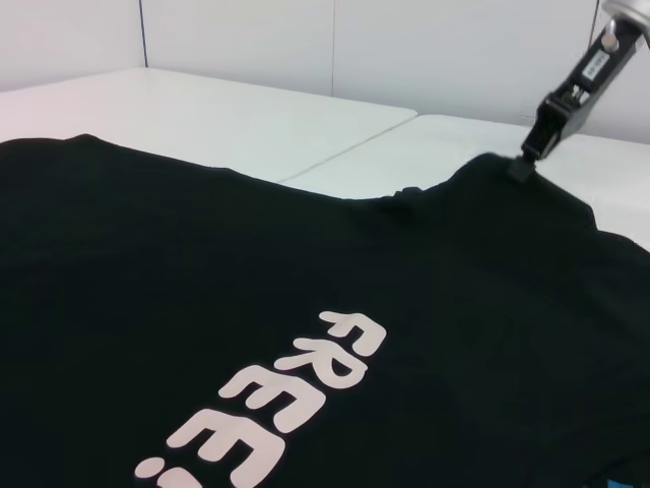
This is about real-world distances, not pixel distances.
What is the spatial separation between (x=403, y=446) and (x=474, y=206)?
11.01 inches

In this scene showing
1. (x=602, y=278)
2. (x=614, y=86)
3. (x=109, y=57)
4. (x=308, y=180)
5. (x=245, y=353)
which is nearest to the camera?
(x=245, y=353)

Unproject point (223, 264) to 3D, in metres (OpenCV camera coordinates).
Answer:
(-0.070, 0.013, 0.458)

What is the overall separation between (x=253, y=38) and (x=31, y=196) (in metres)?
0.538

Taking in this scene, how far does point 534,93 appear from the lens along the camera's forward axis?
2.756ft

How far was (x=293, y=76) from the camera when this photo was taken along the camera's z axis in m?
0.992

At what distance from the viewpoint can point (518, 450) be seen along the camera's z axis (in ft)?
0.966

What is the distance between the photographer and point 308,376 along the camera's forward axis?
33.9 centimetres

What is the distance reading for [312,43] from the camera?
37.59 inches

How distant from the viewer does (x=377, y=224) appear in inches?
20.60

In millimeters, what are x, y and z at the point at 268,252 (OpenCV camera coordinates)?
(-38, 4, 476)

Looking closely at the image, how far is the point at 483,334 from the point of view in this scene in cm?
37.9

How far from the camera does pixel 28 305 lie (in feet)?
1.334

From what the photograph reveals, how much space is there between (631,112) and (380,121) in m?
0.318

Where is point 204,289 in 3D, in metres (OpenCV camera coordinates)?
(-0.078, 0.028, 0.426)

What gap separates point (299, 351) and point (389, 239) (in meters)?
0.167

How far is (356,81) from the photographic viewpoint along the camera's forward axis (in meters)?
0.947

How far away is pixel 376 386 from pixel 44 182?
16.60 inches

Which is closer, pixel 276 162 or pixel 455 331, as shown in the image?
pixel 455 331

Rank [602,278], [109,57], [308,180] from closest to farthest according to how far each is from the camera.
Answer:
[602,278], [308,180], [109,57]

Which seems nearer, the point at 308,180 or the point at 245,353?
the point at 245,353

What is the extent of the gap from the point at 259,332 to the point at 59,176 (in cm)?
34.6

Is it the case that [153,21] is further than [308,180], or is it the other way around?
[153,21]
